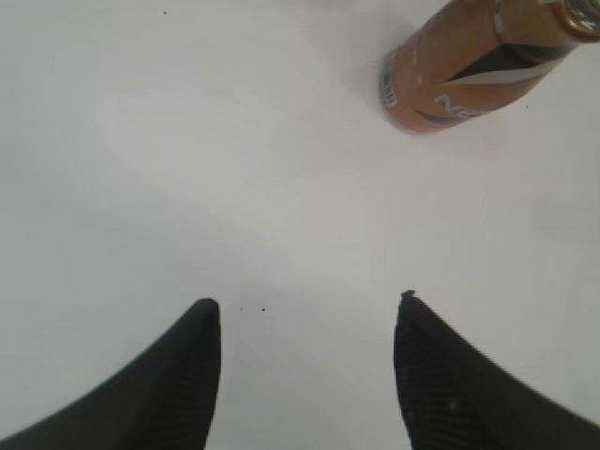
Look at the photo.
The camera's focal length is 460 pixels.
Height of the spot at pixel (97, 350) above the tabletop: 0 cm.
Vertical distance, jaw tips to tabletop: 15 cm.
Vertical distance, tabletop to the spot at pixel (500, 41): 11 cm.
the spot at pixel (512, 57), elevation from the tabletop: 11 cm.
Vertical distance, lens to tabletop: 27 cm.
